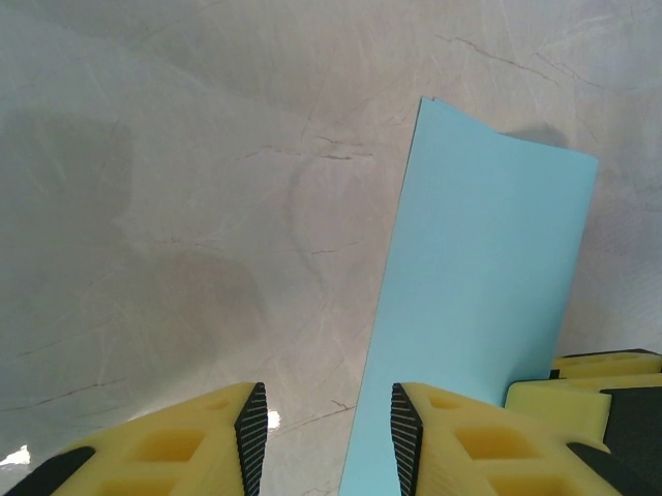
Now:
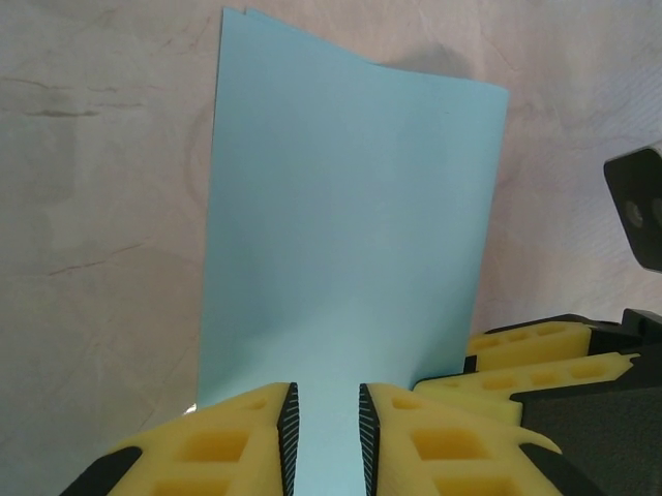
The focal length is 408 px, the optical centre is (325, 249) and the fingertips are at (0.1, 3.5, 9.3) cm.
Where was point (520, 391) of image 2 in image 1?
[608, 388]
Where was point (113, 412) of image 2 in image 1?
[323, 355]
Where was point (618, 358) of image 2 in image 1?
out of view
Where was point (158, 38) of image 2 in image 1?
[387, 115]
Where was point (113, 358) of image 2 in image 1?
[330, 316]
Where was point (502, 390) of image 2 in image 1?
[591, 387]
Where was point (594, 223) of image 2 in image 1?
[657, 279]
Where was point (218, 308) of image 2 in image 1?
[389, 296]
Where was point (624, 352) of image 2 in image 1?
out of view
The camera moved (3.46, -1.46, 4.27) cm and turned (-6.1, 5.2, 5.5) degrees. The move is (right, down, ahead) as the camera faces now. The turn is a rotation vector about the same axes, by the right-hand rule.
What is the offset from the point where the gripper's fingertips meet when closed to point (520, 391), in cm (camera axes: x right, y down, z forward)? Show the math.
Same point in image 1: (608, 388)
Lens distortion: small
Corrected for the turn = (608, 388) rotated by (6.1, -5.2, -5.5) degrees = (559, 311)
Parallax in y = 311 - 391 = -80 px
Pixels from centre = 311 - 249 = 62 px
Depth = (focal length × move down - pixels from centre × move ahead) / parallax = (408 × (-1.46) - 62 × 4.27) / (-80) = (-595.68 - 264.74) / (-80) = -860.42 / (-80) = 10.8 cm
Right of the camera = (x - centre x) × depth / focal length = (520 - 325) × 10.8 / 408 = 5.2 cm
Down from the camera = (y - centre y) × depth / focal length = (391 - 249) × 10.8 / 408 = 3.8 cm
From the fingertips = (right, down, depth) - fingertips = (5.2, 3.8, 10.8) - (0.1, 3.5, 9.3) = (5.1, 0.3, 1.5) cm
Between the fingers? no
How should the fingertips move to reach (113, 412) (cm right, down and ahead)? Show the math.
Same point in image 1: (323, 355)
Lens distortion: small
Corrected for the turn = (323, 355) rotated by (6.1, -5.2, -5.5) degrees = (294, 312)
Parallax in x = 294 - 113 = 181 px
Pixels from centre = 294 - 325 = -31 px
Depth = (focal length × move right - pixels from centre × move ahead) / parallax = (408 × 3.46 - (-31) × 4.27) / 181 = (1411.68 - (-132.37)) / 181 = 1544.05 / 181 = 8.5 cm
Right of the camera = (x - centre x) × depth / focal length = (113 - 325) × 8.5 / 408 = -4.4 cm
Down from the camera = (y - centre y) × depth / focal length = (412 - 249) × 8.5 / 408 = 3.4 cm
From the fingertips = (right, down, depth) - fingertips = (-4.4, 3.4, 8.5) - (0.1, 3.5, 9.3) = (-4.5, -0.1, -0.8) cm
Between the fingers? maybe
